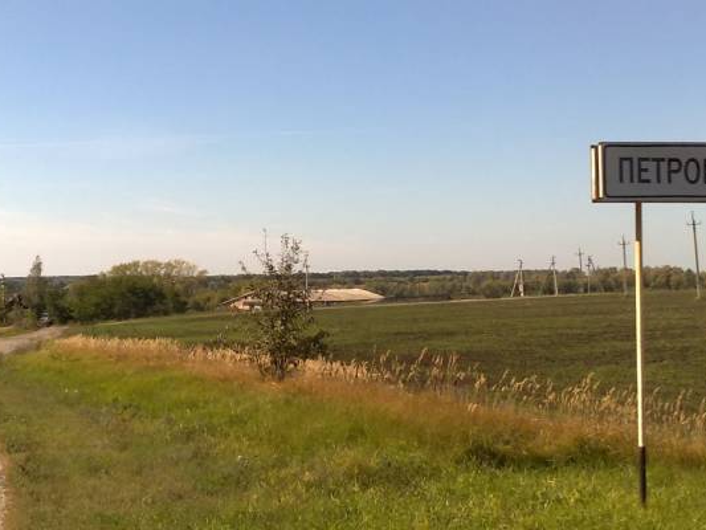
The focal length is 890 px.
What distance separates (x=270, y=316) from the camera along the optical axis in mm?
15955

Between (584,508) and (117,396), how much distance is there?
1284 centimetres

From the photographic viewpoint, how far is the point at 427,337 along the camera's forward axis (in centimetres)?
5509

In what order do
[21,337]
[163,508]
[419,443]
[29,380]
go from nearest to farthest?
1. [163,508]
2. [419,443]
3. [29,380]
4. [21,337]

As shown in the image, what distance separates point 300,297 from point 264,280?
0.73m

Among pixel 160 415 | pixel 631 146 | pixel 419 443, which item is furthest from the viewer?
pixel 160 415

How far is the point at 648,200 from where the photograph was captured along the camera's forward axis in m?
6.36

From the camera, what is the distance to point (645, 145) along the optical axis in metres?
6.43

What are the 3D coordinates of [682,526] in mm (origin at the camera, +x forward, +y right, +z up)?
(5949, 2078, -1667)

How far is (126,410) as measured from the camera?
1602 centimetres

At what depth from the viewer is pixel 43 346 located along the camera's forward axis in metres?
37.5

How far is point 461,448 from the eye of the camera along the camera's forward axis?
9609 millimetres

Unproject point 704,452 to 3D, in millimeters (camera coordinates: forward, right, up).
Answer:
(9271, 3438, -1857)

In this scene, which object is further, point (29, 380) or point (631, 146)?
point (29, 380)

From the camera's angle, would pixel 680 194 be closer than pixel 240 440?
Yes

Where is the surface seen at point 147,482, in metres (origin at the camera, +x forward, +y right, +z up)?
(9.52, -2.25, -2.39)

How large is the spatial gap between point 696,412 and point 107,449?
40.0 ft

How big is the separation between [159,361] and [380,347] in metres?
23.9

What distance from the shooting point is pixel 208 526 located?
7.20 m

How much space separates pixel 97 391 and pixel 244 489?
36.6ft

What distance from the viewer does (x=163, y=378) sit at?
17.8 m

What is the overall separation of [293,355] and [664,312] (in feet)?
223
